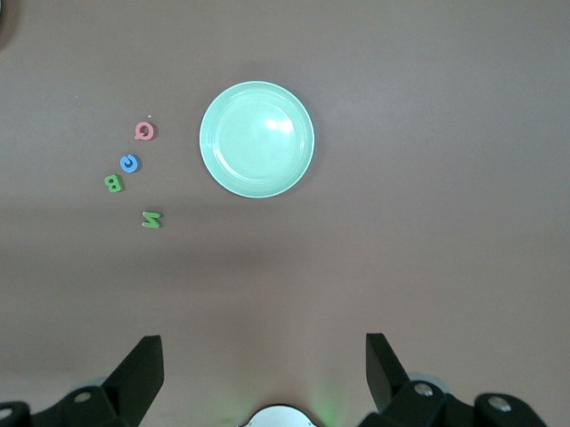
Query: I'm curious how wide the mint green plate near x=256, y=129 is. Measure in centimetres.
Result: 19.8cm
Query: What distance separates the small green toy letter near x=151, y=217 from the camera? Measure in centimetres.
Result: 64.7cm
